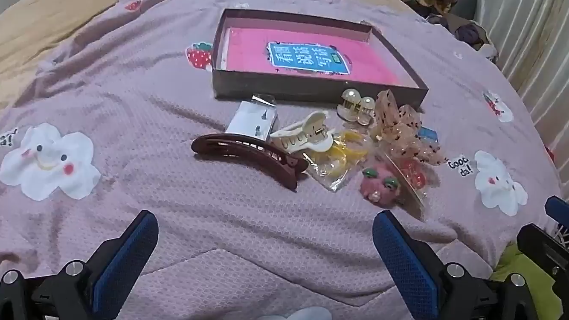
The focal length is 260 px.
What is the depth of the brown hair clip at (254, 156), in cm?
23.8
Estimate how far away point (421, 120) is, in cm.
33.3
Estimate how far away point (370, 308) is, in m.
0.197
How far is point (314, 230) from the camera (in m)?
0.209
